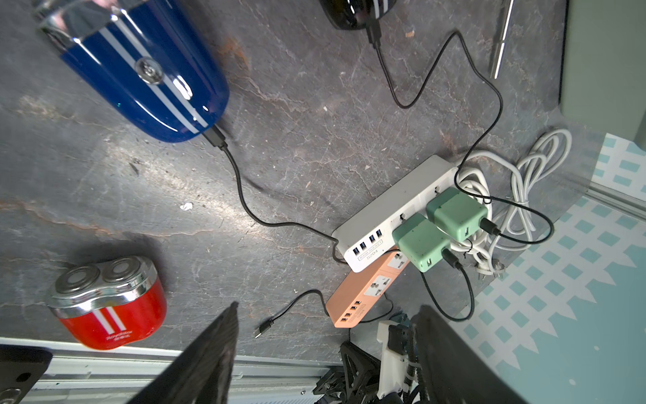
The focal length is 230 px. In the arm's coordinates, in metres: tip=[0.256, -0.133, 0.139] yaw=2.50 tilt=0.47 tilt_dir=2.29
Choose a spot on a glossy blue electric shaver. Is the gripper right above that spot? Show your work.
Glossy blue electric shaver: pixel (147, 69)
Where the gripper would land: (259, 183)
Error right in the image ≈ -0.046 m
Error up in the image ≈ 0.084 m
Image right, in the arm's axes = (cos(yaw), sin(yaw)) = (cos(2.50), sin(2.50)) = (-0.801, 0.598)
Image up, in the arm's axes = (-sin(yaw), cos(yaw)) = (-0.598, -0.801)
Move = error right · image right + error up · image up = -0.046 · (-0.801, 0.598) + 0.084 · (-0.598, -0.801) = (-0.013, -0.095) m
New position = tip + move = (0.256, -0.133) + (-0.013, -0.095) = (0.243, -0.228) m
Distance to move = √((-0.013)² + (-0.095)²) = 0.096 m
Lined up (within 0.02 m)? 0.096 ≥ 0.02, so no
